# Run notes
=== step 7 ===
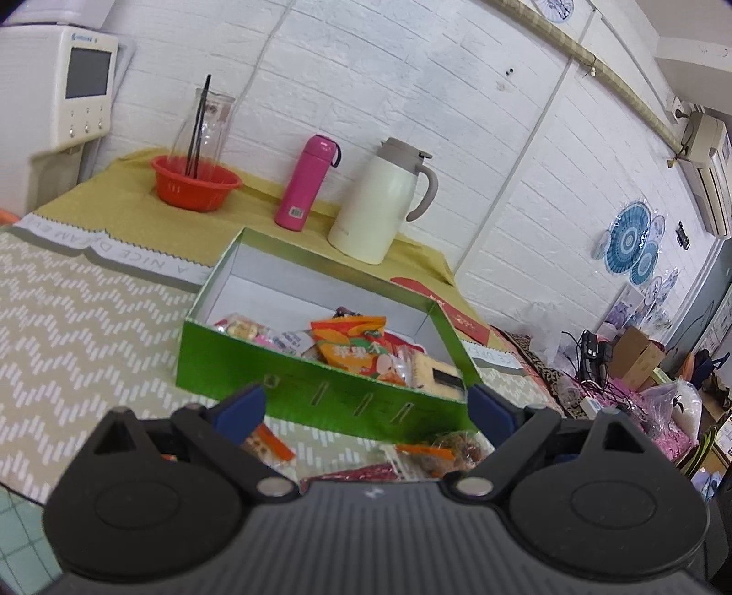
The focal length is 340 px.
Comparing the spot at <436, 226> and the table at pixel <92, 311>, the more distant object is the spot at <436, 226>.
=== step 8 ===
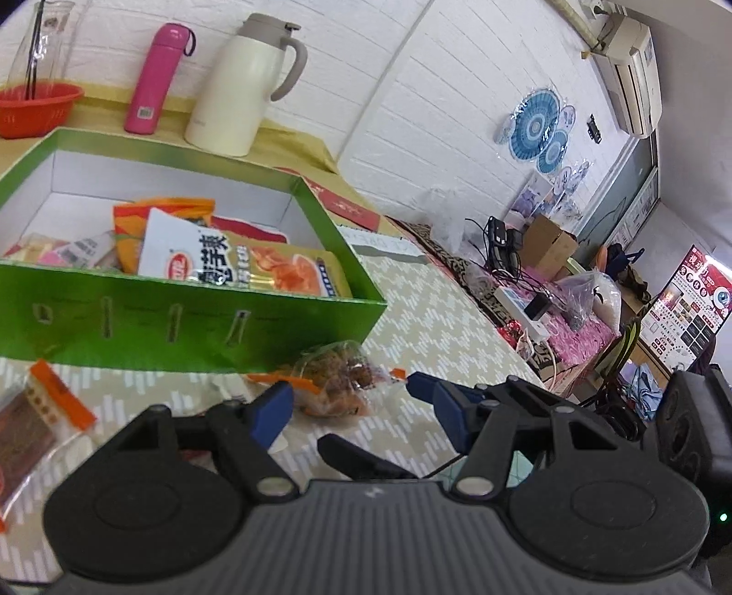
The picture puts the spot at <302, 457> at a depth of 17.9 cm.
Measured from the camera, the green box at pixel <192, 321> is 15.6 cm away.
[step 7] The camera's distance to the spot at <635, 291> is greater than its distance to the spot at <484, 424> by 110.3 cm.
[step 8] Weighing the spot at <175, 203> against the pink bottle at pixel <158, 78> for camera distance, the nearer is the spot at <175, 203>.
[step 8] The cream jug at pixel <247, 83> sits 43.9 cm from the camera.
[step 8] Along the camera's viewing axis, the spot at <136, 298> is 13.0 cm out.
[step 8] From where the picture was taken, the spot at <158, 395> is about 15.7 cm away.
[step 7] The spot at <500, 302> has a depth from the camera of 103.2 cm.
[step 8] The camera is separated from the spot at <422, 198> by 102.5 cm.
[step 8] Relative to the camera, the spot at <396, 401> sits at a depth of 25.6 cm.
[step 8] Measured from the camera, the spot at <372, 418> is 23.1 cm away.
